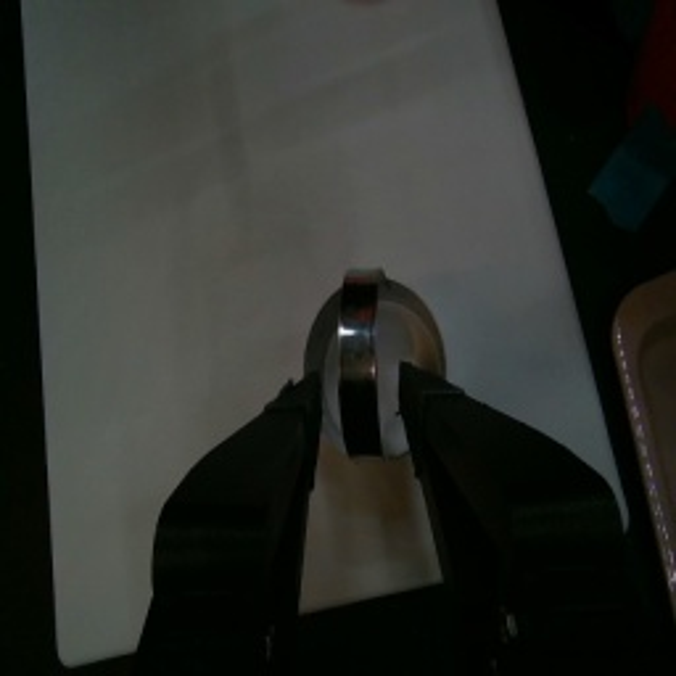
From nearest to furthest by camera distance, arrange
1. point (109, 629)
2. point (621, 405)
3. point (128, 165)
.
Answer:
point (621, 405)
point (109, 629)
point (128, 165)

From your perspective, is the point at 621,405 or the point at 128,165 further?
the point at 128,165

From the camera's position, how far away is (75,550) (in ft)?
0.685

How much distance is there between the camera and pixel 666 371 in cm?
17.1

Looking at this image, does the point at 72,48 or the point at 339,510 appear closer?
the point at 339,510

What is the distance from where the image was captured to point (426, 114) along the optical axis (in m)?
0.206

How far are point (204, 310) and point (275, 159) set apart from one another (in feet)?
0.229

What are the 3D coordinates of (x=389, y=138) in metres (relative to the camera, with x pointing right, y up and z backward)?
(0.026, 0.075, -0.207)

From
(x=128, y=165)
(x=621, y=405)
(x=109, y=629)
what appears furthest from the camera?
(x=128, y=165)

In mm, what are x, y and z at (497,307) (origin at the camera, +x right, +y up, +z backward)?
(73, 10, -188)

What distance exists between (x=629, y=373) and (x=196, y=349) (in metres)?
0.196

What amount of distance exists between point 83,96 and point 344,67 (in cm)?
15.8

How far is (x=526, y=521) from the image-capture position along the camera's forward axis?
0.071 metres

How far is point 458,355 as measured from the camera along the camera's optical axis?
0.189 m

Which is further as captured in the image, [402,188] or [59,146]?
[59,146]

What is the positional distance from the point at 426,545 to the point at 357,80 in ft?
0.573

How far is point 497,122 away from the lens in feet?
0.652

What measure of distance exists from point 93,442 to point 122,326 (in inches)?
1.88

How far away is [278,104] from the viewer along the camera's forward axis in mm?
221

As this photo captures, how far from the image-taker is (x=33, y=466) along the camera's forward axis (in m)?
0.220

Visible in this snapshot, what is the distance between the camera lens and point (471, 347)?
0.618 ft

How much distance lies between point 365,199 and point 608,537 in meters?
0.159

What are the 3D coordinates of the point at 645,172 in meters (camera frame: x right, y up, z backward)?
(0.138, 0.055, -0.183)
